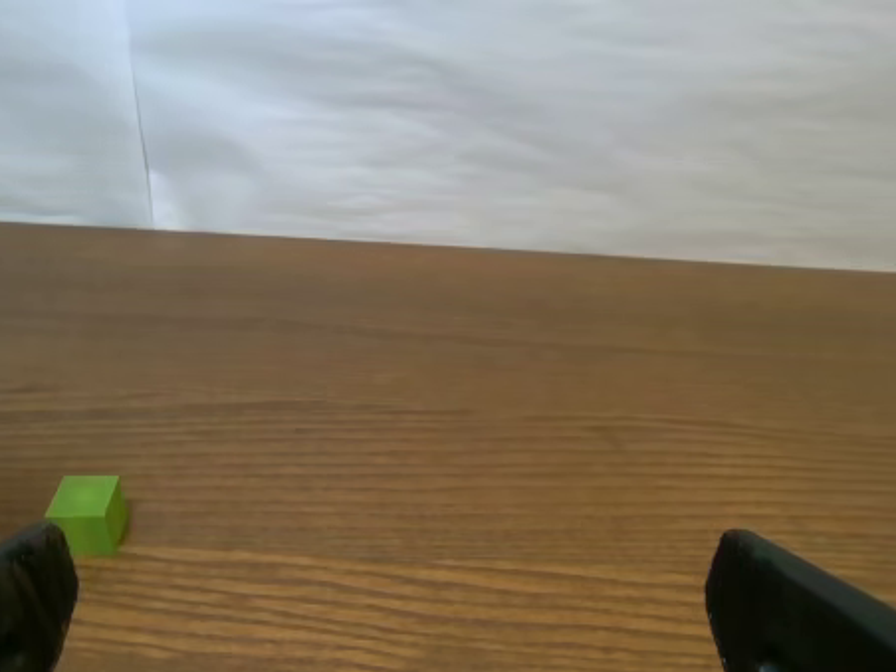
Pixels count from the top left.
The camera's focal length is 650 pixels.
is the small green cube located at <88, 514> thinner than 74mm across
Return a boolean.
true

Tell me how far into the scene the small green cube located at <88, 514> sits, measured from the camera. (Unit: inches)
The depth is 11.3in.

